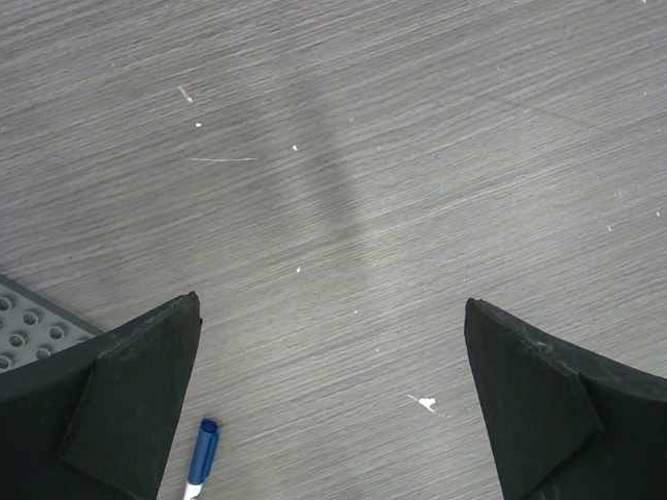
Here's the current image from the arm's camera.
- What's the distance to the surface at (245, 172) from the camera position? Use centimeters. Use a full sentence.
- Seen from the camera, the surface at (245, 172) lies at a depth of 26.3 cm.
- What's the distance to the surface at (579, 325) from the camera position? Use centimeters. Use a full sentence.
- Seen from the camera, the surface at (579, 325) lies at a depth of 30.3 cm.
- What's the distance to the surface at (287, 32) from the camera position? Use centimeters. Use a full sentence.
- Seen from the camera, the surface at (287, 32) lies at a depth of 25.0 cm.
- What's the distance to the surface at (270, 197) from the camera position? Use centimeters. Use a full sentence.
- Seen from the camera, the surface at (270, 197) lies at a depth of 26.7 cm.
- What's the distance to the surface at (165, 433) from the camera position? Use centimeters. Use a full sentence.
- Seen from the camera, the surface at (165, 433) lies at a depth of 12.0 cm.
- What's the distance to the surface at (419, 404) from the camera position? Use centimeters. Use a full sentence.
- Seen from the camera, the surface at (419, 404) lies at a depth of 30.4 cm.
